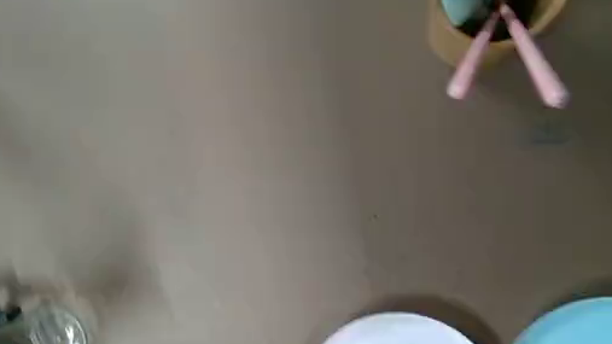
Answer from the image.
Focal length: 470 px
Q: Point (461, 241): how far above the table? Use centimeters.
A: 0.0 cm
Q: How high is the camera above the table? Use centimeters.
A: 43.2 cm
